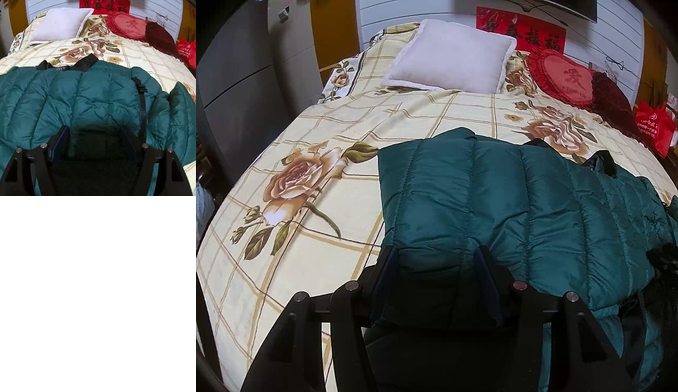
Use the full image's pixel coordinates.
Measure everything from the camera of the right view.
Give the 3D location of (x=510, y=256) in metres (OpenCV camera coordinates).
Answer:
(0.046, 0.034, 0.106)

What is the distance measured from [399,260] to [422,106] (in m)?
0.37

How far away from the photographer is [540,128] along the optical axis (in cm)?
32.8

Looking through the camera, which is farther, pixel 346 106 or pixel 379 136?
pixel 346 106

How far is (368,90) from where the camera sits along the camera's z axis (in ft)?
1.87

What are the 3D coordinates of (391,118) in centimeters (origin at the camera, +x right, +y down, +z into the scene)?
(-8.9, -16.5, 32.9)

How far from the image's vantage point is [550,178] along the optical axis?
0.442 feet

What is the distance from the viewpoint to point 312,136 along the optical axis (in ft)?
1.07

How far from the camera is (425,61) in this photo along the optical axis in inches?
18.79

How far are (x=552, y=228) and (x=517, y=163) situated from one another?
0.07 m

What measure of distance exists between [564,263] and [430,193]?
0.10 m

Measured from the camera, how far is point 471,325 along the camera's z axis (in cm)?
9.1

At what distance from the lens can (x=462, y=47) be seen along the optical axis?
460 millimetres

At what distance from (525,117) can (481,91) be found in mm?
217

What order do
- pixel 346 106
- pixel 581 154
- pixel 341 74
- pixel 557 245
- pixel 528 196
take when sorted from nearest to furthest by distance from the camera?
pixel 557 245 < pixel 528 196 < pixel 581 154 < pixel 346 106 < pixel 341 74

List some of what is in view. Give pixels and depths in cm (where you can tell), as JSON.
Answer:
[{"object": "grey cabinet", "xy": [241, 91]}, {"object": "red heart cushion", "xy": [564, 78], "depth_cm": 58.8}, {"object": "white pillow", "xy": [452, 54], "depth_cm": 46.7}, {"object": "dark green quilted puffer jacket", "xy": [497, 199], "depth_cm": 12.7}, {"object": "flowered bedspread", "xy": [323, 127], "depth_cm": 34.6}]

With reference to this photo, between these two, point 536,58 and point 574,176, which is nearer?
point 574,176

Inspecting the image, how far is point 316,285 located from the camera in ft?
0.45
